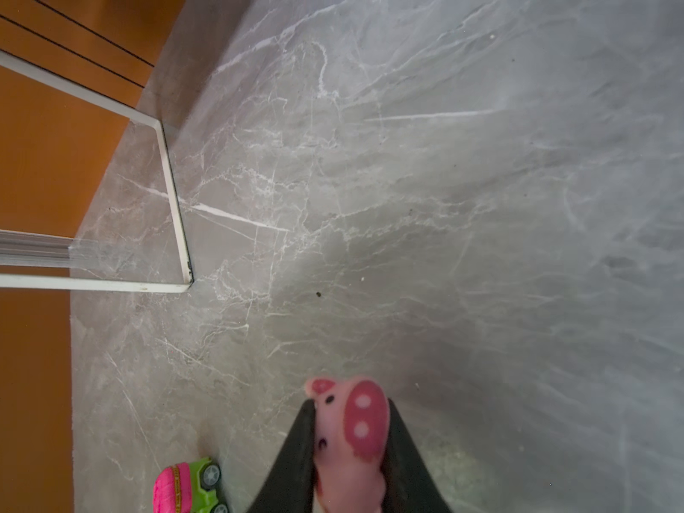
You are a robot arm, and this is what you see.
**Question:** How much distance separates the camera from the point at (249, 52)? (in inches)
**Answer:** 9.1 inches.

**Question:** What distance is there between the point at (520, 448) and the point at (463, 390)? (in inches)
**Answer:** 1.0 inches

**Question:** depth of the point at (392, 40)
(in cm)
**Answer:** 14.9 centimetres, roughly.

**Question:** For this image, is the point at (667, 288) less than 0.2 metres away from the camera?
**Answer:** Yes

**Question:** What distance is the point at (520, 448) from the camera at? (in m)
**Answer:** It's about 0.102 metres away.

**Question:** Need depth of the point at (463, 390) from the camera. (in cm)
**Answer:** Depth: 11.5 centimetres.

